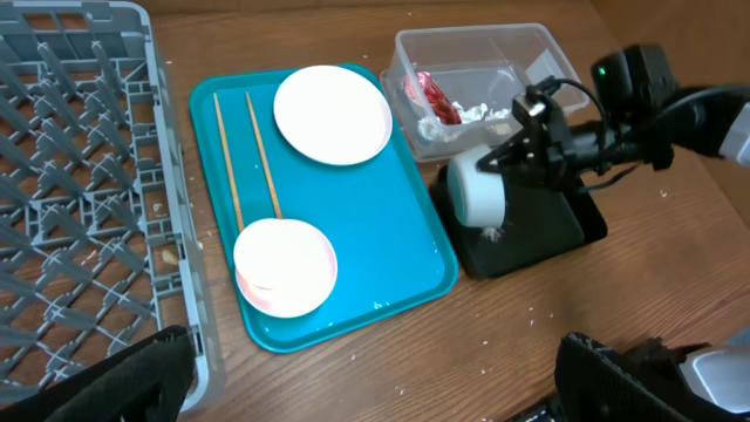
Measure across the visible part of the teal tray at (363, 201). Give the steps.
Real span ≈ 30.5 cm
Edges: (218, 226), (412, 161)
Span in pixels = √((412 - 218)² + (226 - 161)²) = 205 px
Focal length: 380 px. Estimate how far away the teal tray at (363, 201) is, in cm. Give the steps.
Depth = focal length × real span / span in pixels = 380 × 30.5 / 205 = 56.5 cm
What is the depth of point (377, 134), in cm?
61.5
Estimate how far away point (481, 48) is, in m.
0.699
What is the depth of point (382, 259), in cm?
54.5
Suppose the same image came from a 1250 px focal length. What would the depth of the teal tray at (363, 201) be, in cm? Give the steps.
Depth = focal length × real span / span in pixels = 1250 × 30.5 / 205 = 186.0 cm
